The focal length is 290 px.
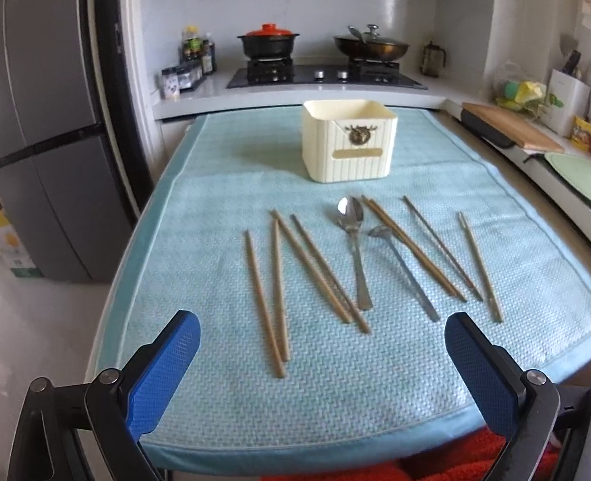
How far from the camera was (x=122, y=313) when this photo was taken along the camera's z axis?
1.073ft

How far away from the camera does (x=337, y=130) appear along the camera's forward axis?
0.464 m

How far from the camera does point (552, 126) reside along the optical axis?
725mm

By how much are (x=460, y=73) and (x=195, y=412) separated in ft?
4.811

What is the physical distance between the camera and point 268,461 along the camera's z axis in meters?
0.217

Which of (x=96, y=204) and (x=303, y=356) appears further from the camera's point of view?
(x=96, y=204)

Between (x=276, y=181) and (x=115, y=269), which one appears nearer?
(x=276, y=181)

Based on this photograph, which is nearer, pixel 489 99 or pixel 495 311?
pixel 495 311

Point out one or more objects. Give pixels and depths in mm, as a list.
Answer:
- steel spoon (355, 248): 404 mm
- smaller ladle-like spoon (401, 269): 371 mm
- blue towel (209, 258): 403 mm

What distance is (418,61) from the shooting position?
1250 mm

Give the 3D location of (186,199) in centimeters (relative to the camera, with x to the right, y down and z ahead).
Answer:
(-20.0, -7.3, 50.8)

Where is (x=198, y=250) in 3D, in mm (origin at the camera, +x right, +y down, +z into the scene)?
(-142, 15, 415)

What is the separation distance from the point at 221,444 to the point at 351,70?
4.221 feet

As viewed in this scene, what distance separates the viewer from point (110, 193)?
945 millimetres

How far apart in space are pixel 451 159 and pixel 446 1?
1.069m

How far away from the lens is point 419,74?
1173 millimetres

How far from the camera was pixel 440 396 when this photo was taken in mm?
242

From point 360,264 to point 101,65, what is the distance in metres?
0.929
